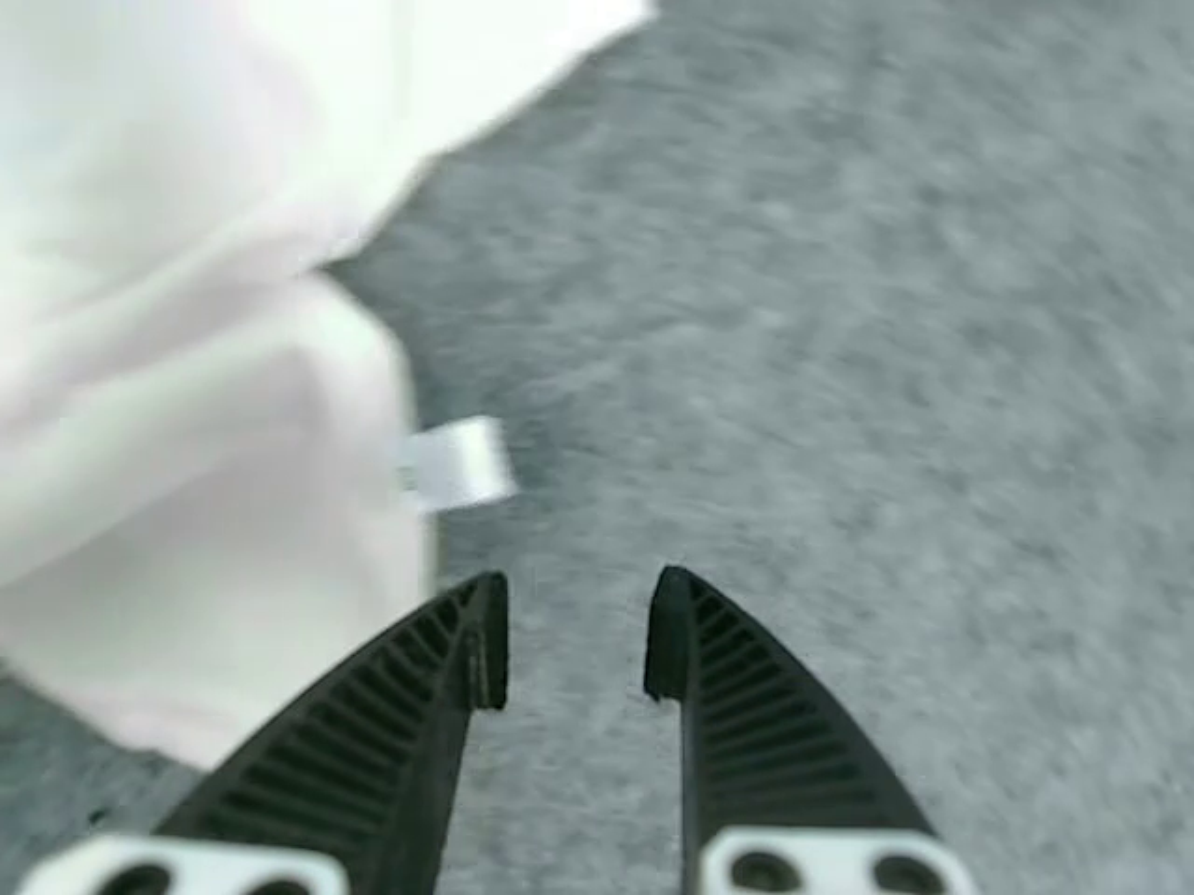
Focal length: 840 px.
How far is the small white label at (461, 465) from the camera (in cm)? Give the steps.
True span ≈ 2.1 cm
Edges: (399, 482), (506, 453)
Span in the image = √((506 - 399)² + (482 - 453)²) = 111 px
Depth = focal length · true span / span in the image = 840 · 2.1 / 111 = 15.9 cm
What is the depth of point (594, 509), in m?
0.159
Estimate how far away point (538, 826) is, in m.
0.166
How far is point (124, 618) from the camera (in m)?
0.169
